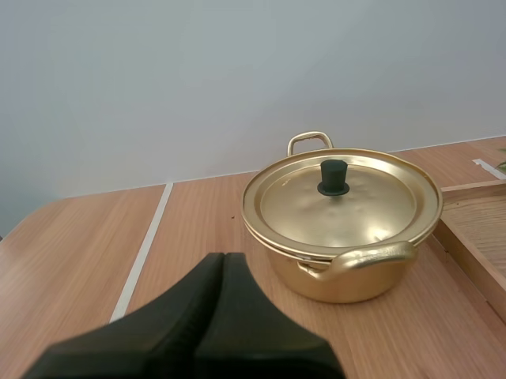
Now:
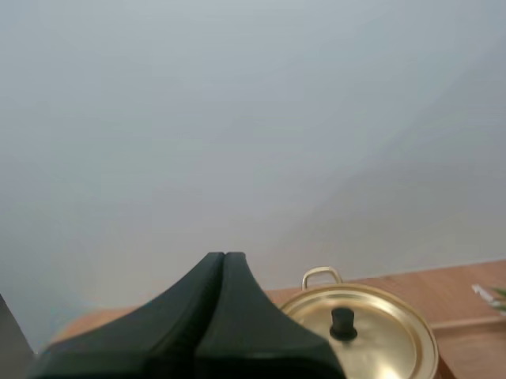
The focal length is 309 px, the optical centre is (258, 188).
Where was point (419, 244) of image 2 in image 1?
[420, 117]
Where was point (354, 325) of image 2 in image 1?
[346, 181]
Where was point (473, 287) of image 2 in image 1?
[475, 160]
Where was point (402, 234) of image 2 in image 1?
[402, 104]
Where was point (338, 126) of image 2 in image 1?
out of view
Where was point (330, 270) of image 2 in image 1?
[320, 135]
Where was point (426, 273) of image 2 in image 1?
[424, 150]
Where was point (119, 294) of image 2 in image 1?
[88, 180]
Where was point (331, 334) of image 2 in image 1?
[319, 190]
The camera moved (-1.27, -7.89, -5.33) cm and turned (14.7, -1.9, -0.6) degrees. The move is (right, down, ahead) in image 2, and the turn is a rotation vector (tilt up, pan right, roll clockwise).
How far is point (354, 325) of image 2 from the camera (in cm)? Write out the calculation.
Match in image 1: (346, 181)
Lens distortion: small
With the camera's turn undone = (346, 181) rotated by (-14.7, 1.9, 0.6) degrees = (360, 263)
Disparity in y = 263 - 325 = -62 px
Pixels from centre = 263 - 188 = 75 px
Depth = (focal length · move down - pixels from centre · move ahead) / disparity = (309 · (-7.89) - 75 · (-5.33)) / (-62) = (-2438.01 - (-399.75)) / (-62) = -2038.26 / (-62) = 32.9 cm
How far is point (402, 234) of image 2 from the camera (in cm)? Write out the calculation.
Match in image 1: (402, 104)
Lens distortion: small
With the camera's turn undone = (402, 104) rotated by (-14.7, 1.9, 0.6) degrees = (410, 186)
Disparity in y = 186 - 234 = -48 px
Pixels from centre = 186 - 188 = -2 px
Depth = (focal length · move down - pixels from centre · move ahead) / disparity = (309 · (-7.89) - (-2) · (-5.33)) / (-48) = (-2438.01 - 10.66) / (-48) = -2448.67 / (-48) = 51.0 cm
